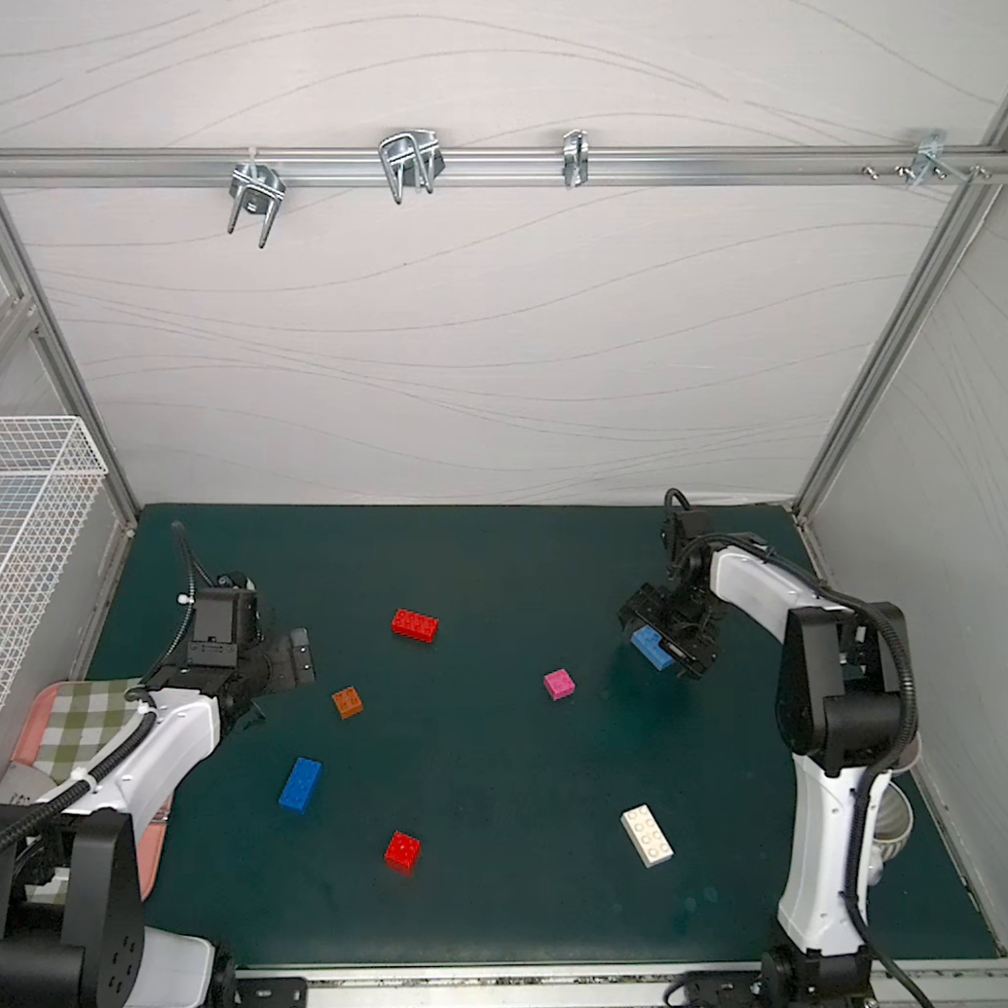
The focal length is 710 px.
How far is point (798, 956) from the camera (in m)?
0.66
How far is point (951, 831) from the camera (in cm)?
93.8
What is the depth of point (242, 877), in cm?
83.5
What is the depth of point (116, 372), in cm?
105.1
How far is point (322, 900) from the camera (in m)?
0.83
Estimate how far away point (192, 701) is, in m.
0.61
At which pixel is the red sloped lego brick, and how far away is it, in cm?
(421, 627), 106.5 cm
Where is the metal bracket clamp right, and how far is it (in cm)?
(930, 157), 78.5 cm
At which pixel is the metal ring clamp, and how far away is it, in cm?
(576, 168), 79.6 cm
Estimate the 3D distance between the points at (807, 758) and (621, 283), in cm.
65.4
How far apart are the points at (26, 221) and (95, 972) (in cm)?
87.6
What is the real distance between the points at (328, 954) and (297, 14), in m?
1.01
